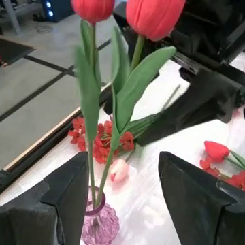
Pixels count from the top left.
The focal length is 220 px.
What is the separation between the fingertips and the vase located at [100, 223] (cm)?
19.6 cm
